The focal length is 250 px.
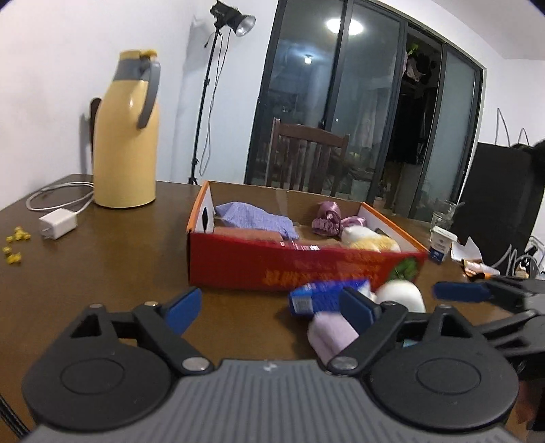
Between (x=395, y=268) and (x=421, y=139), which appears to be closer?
(x=395, y=268)

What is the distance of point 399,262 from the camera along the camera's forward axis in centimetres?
31.1

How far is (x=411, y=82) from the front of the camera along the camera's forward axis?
2258mm

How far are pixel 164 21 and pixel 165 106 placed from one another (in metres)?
0.581

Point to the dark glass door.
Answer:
(340, 102)

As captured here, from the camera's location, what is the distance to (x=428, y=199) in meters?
2.282

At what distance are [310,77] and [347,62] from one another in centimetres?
36.9

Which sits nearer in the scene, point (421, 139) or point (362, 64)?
point (362, 64)

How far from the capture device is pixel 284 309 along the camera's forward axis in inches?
10.81

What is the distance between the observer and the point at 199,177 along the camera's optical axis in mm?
1886

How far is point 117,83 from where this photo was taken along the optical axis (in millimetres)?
351

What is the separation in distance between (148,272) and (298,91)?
1988 millimetres

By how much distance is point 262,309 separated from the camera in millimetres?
269

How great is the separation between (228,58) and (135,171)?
1.630 meters

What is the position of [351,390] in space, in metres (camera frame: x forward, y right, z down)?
(0.050, 0.019, 0.039)

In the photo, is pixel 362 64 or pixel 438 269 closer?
pixel 438 269

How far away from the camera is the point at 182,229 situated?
1.340ft

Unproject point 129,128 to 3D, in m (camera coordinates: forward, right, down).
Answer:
(0.378, -0.253, -0.176)
